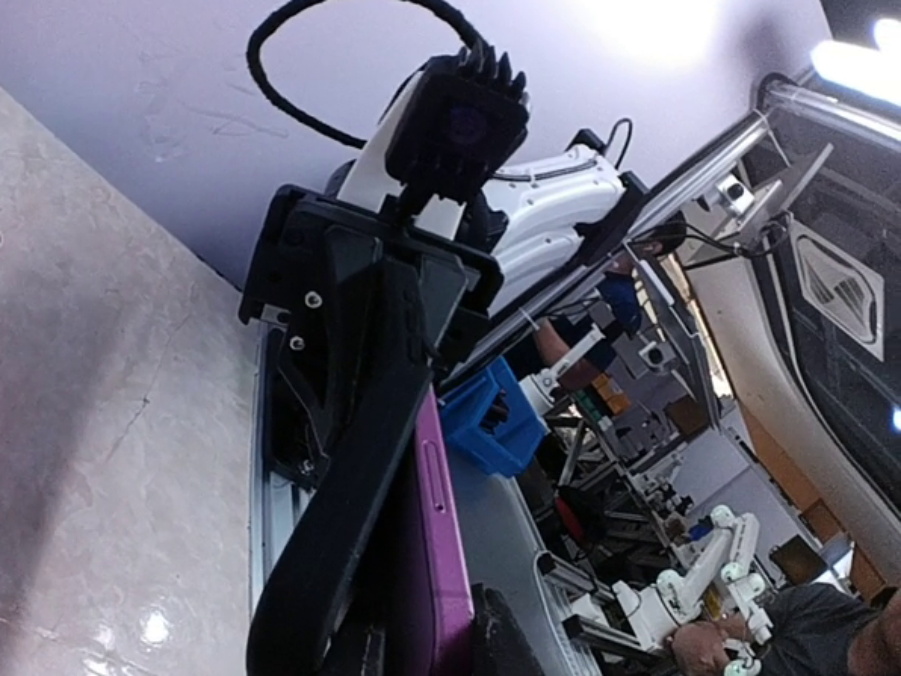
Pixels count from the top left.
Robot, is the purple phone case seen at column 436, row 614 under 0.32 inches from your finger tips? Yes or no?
No
